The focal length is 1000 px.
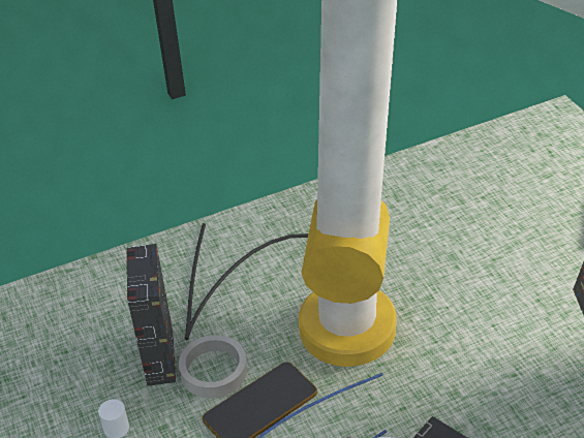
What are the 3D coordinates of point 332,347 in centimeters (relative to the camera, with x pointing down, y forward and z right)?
(18.1, 141.2, 5.7)

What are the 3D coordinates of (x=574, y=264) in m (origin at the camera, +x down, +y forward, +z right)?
(0.072, 1.558, 0.442)

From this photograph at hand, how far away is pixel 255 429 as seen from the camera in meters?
1.35

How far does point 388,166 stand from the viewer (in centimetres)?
175.3

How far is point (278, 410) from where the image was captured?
136.9 cm

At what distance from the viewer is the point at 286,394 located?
54.68 inches

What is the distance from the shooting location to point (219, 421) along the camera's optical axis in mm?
1360

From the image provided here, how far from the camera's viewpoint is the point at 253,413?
4.485 ft

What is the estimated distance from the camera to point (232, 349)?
1446mm

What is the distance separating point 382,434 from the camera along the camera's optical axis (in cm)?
133.8

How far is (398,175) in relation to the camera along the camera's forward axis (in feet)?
5.69

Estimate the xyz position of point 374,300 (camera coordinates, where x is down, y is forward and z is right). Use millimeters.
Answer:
(115, 1414, 117)
